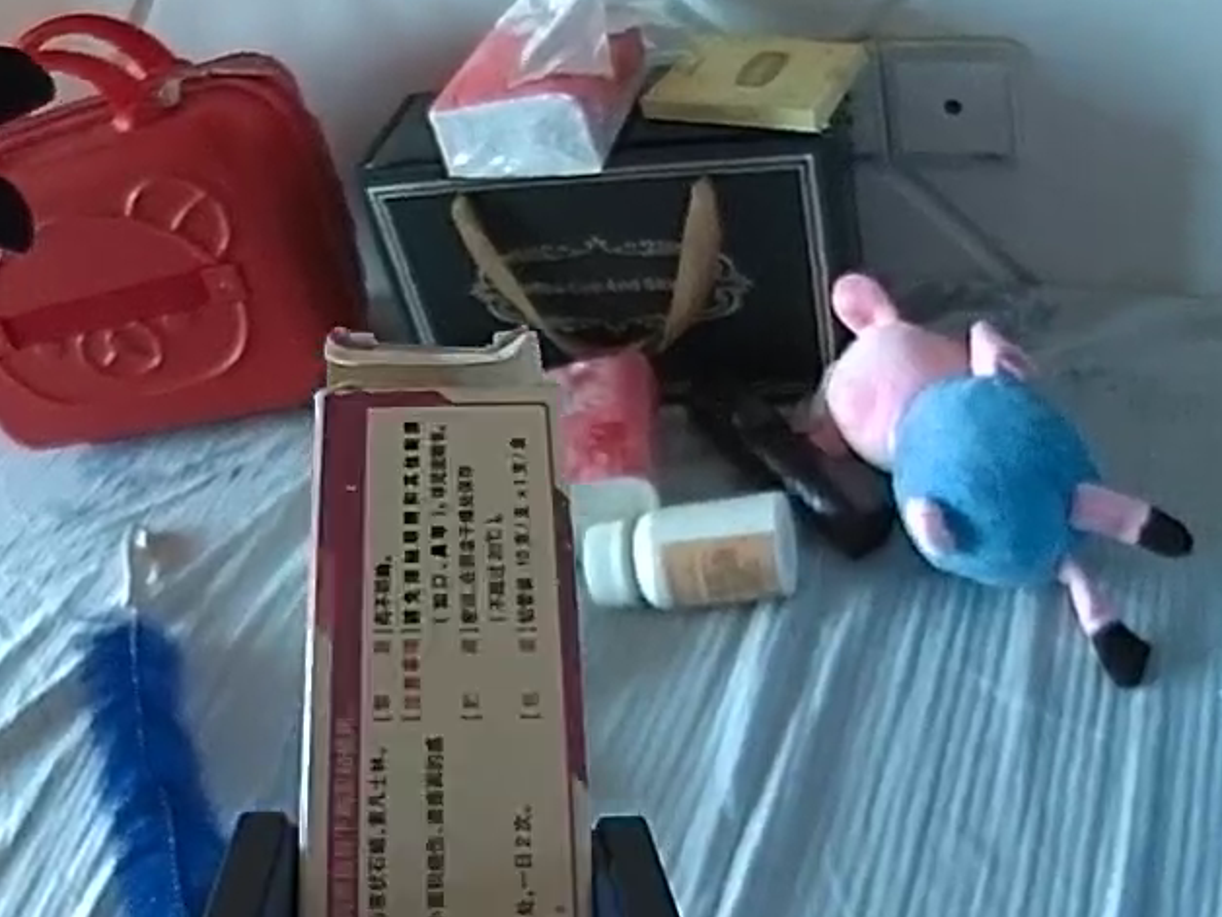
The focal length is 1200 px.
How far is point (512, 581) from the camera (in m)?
0.127
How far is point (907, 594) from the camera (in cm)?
57.8
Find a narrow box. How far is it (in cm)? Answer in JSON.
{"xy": [450, 768], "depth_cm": 11.7}
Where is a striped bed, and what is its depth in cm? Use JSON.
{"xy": [859, 865], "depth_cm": 48.3}
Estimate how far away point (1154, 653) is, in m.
0.505
